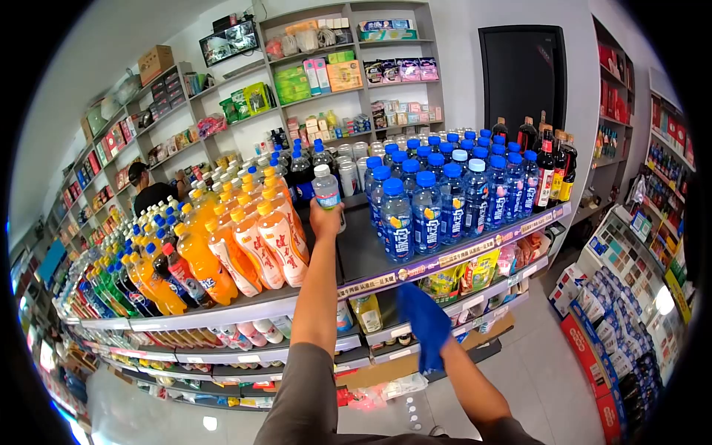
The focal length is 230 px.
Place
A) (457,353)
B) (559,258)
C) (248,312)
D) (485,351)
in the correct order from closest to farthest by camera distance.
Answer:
(457,353)
(248,312)
(485,351)
(559,258)

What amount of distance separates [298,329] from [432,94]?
2.258m

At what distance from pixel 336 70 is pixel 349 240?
1508 millimetres

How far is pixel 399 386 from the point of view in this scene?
3.671ft

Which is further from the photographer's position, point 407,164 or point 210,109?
point 210,109

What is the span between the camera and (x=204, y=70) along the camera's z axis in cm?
127.5

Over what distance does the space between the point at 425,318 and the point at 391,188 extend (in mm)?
253

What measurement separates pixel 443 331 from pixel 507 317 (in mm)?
1146

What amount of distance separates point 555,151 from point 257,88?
1964 mm

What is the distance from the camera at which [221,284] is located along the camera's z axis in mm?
492

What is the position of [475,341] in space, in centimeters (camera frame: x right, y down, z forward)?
(68.0, 62.9, 104.1)

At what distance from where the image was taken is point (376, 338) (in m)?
0.715

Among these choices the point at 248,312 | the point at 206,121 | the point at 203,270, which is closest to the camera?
the point at 203,270

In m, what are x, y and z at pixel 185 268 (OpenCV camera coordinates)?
(-0.420, 0.095, 0.445)

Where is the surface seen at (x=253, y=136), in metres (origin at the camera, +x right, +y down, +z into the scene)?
(-0.916, -0.840, 1.788)

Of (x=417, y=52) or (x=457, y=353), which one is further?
(x=417, y=52)

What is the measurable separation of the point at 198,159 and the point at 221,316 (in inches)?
78.87

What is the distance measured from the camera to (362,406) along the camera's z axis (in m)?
1.096

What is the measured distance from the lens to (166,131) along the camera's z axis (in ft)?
4.841

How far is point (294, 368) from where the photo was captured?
28.4 cm

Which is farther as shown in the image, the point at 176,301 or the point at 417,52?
the point at 417,52

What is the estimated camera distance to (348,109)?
1908 mm

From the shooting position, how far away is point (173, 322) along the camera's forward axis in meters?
0.513
